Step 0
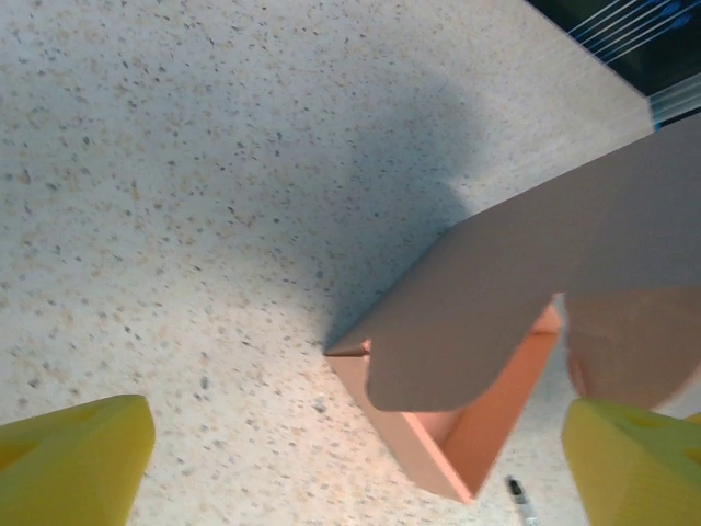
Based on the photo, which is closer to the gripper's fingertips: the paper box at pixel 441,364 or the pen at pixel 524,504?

paper box

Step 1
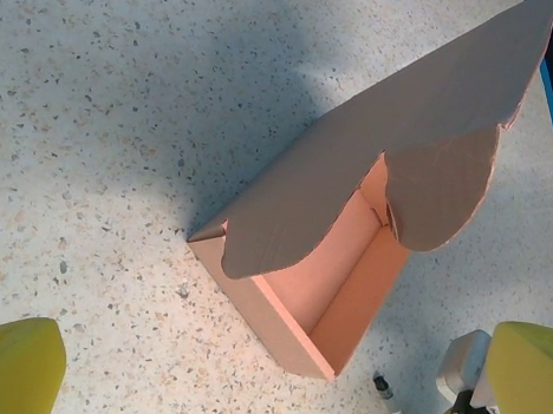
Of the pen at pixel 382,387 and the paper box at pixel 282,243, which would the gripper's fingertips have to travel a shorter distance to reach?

paper box

